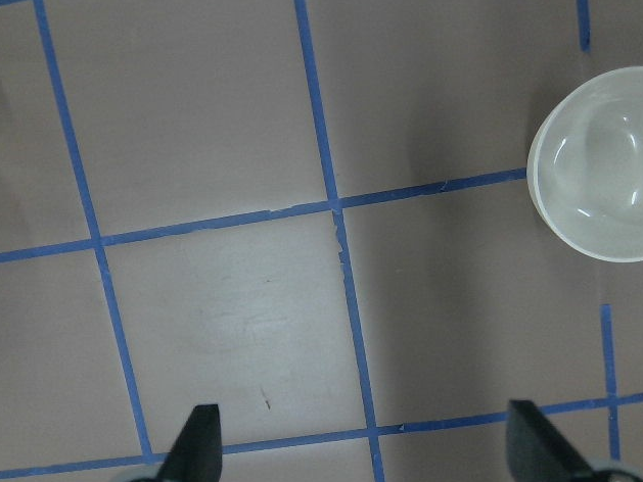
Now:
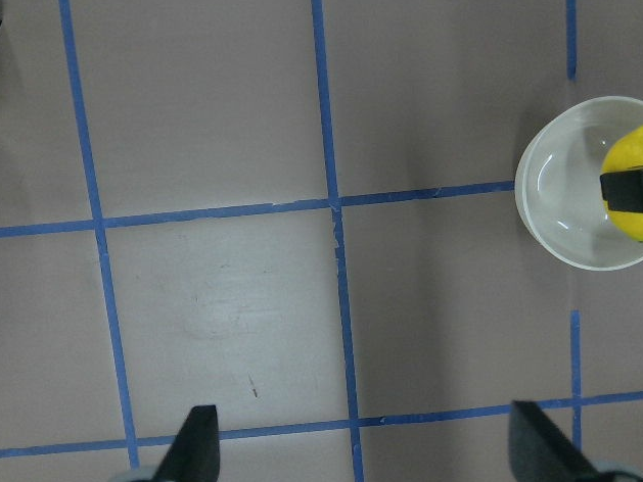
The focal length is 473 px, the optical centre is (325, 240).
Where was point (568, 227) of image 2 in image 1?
[590, 214]
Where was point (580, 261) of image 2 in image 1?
[603, 253]
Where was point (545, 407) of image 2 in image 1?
[575, 409]
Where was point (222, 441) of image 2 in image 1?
[238, 454]
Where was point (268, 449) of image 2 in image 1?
[285, 461]
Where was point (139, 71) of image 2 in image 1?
[123, 84]
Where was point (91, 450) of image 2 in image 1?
[110, 467]
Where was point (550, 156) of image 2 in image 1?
[565, 138]
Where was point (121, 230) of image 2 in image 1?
[119, 247]
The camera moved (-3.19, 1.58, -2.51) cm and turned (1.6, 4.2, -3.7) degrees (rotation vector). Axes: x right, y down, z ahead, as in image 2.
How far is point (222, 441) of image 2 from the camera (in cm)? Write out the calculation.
In image 1: (238, 454)
Lens distortion: small
Without the rotation = (238, 454) rotated by (-1.6, -4.2, 3.7) degrees = (186, 467)
Shift in x = 186 - 222 = -36 px
Pixels from centre = 186 - 325 = -139 px
Depth = (focal length * move right - pixels from centre * move ahead) / shift = (473 * (-3.19) - (-139) * (-2.51)) / (-36) = (-1508.87 - 348.89) / (-36) = -1857.76 / (-36) = 51.6 cm
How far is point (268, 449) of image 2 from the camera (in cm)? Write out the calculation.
In image 1: (285, 461)
Lens distortion: small
Without the rotation = (285, 461) rotated by (-1.6, -4.2, 3.7) degrees = (234, 475)
Shift in x = 234 - 268 = -34 px
Pixels from centre = 234 - 325 = -91 px
Depth = (focal length * move right - pixels from centre * move ahead) / shift = (473 * (-3.19) - (-91) * (-2.51)) / (-34) = (-1508.87 - 228.41) / (-34) = -1737.28 / (-34) = 51.1 cm
